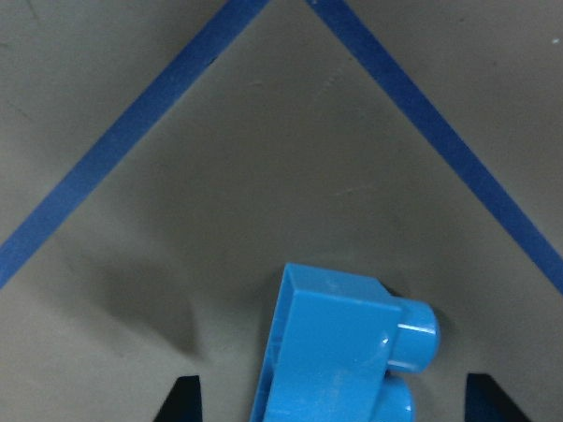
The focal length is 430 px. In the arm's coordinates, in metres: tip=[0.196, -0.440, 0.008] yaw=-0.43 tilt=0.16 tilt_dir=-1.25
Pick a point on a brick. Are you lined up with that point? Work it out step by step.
Brick: pixel (337, 375)
Spot straight below the gripper: (335, 381)
Offset right in the image ~ -0.002 m
Offset up in the image ~ 0.011 m
Image right, in the arm's axes = (cos(yaw), sin(yaw)) = (cos(-0.43), sin(-0.43)) = (0.909, -0.417)
Image up, in the arm's axes = (-sin(yaw), cos(yaw)) = (0.417, 0.909)
Move = offset right * image right + offset up * image up = -0.002 * (0.909, -0.417) + 0.011 * (0.417, 0.909) = (0.003, 0.011) m
Target = tip + move = (0.196, -0.440) + (0.003, 0.011) = (0.199, -0.429) m
Length of the move = sqrt(0.003**2 + 0.011**2) = 0.011 m
Lined up (within 0.02 m)? 0.011 < 0.02, so yes
